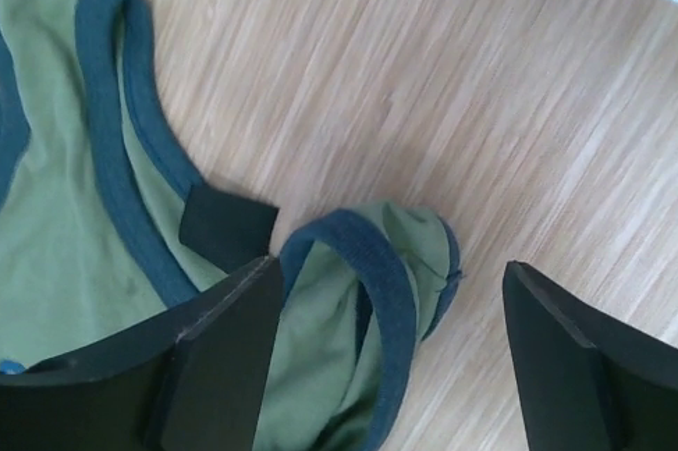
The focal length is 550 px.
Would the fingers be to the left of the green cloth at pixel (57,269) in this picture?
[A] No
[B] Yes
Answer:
[A] No
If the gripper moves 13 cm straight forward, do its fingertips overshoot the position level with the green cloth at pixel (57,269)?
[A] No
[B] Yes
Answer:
[B] Yes
